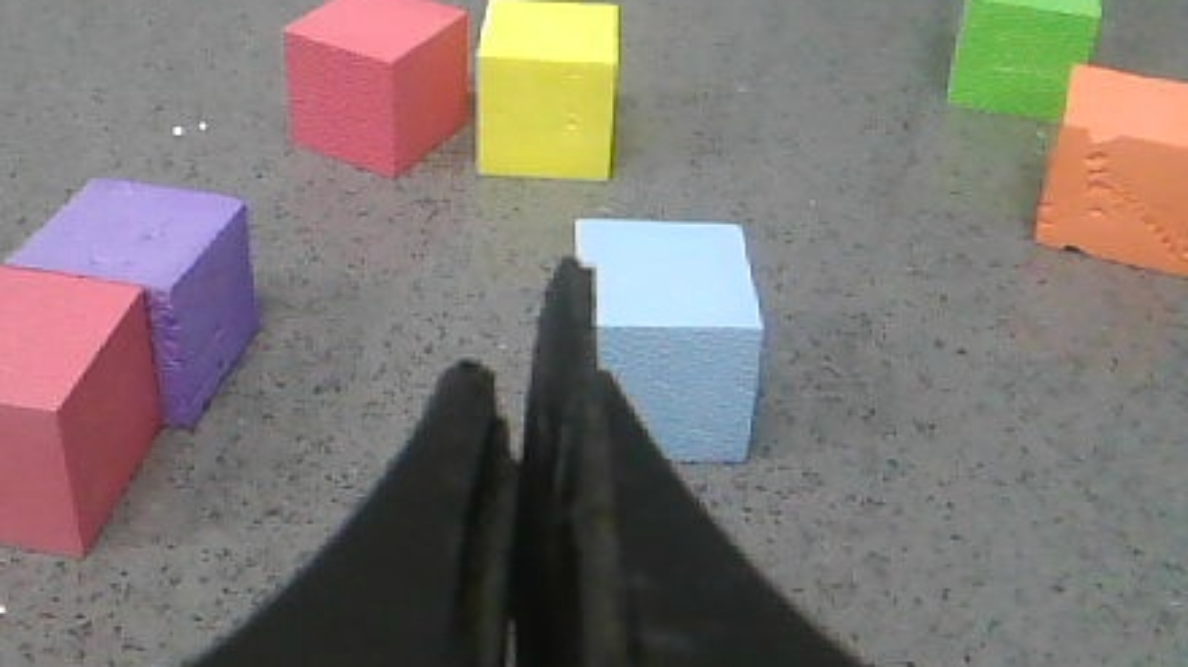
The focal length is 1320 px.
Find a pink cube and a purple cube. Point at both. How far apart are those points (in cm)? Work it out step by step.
Pink cube: at (373, 58), depth ≈ 56.8 cm
Purple cube: at (171, 241), depth ≈ 44.9 cm
Difference in the image plane ≈ 8.9 cm
Depth difference = 56.8 − 44.9 = 11.9 cm
Total distance = √(difference in the image plane² + depth difference²) = √(8.9² + 11.9²) = 14.9 cm
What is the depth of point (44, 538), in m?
0.406
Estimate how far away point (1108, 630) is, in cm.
39.6
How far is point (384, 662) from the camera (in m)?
0.066
